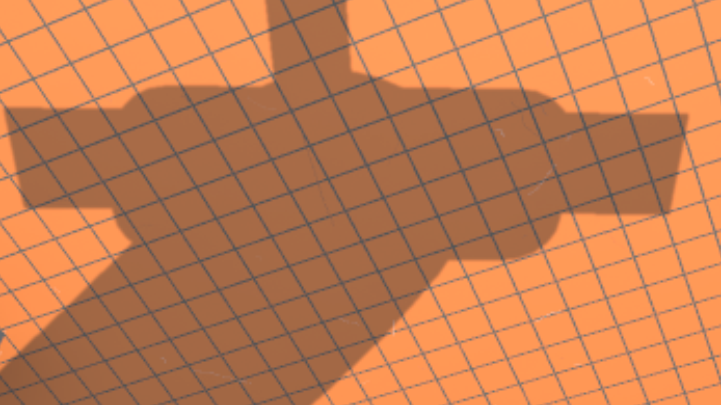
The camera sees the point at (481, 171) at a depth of 26.2 centimeters.
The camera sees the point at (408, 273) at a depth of 28.1 centimeters.
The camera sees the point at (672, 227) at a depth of 27.0 centimeters.
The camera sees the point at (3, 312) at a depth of 29.3 centimeters.
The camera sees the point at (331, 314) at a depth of 29.0 centimeters.
